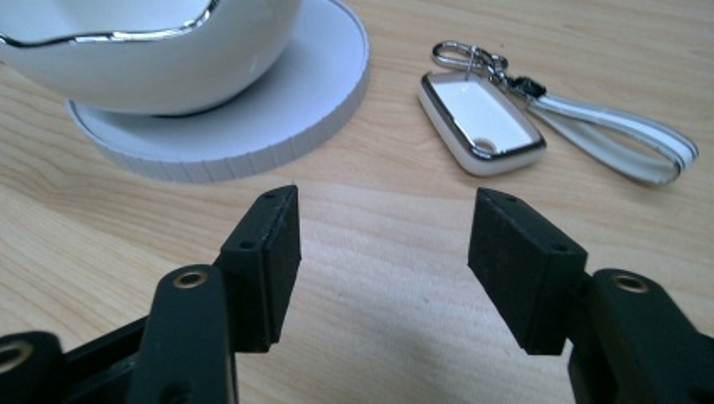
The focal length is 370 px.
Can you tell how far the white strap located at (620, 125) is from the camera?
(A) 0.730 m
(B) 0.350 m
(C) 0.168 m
(C) 0.168 m
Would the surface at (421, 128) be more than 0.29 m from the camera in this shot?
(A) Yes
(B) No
(B) No
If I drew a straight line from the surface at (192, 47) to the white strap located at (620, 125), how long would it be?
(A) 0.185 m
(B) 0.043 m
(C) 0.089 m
(A) 0.185 m
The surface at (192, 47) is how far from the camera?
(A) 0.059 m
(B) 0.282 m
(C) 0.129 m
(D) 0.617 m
(C) 0.129 m
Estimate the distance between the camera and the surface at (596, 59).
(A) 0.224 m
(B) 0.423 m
(A) 0.224 m
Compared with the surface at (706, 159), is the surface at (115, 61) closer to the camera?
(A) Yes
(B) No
(A) Yes
